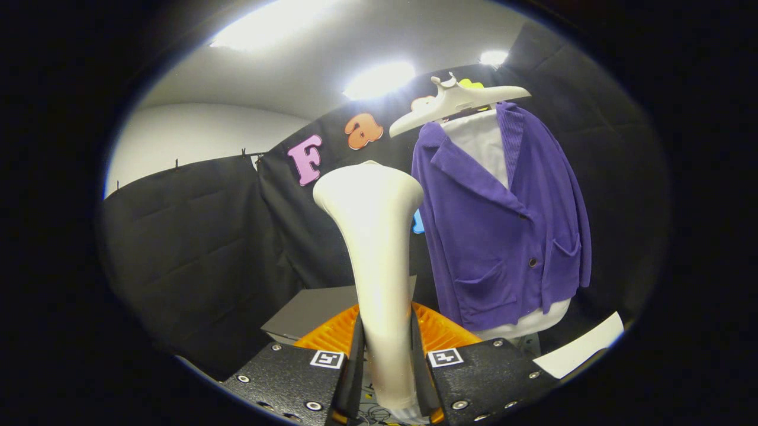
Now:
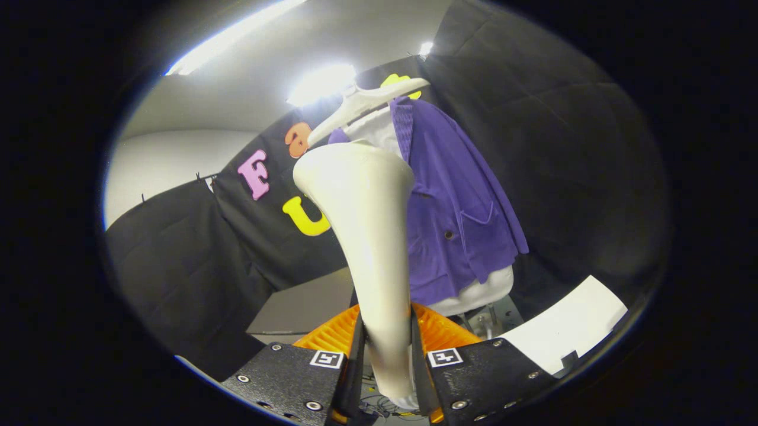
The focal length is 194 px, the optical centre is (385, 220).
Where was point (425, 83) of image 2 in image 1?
[526, 92]
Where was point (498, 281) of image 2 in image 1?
[555, 312]
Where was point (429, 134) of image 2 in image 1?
[537, 149]
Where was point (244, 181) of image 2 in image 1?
[294, 164]
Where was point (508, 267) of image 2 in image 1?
[568, 299]
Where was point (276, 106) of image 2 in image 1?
[333, 96]
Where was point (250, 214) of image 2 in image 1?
[293, 200]
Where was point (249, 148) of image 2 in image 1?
[304, 132]
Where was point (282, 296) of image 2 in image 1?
[311, 296]
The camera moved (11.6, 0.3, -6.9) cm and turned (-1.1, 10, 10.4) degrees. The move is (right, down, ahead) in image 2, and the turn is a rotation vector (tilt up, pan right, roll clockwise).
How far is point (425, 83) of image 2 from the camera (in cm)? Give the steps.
In image 1: (526, 92)
Lens distortion: too large to triangulate
Estimated depth ≈ 37.3 cm
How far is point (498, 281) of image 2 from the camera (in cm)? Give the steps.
In image 1: (555, 312)
Lens distortion: too large to triangulate
Estimated depth ≈ 43.4 cm
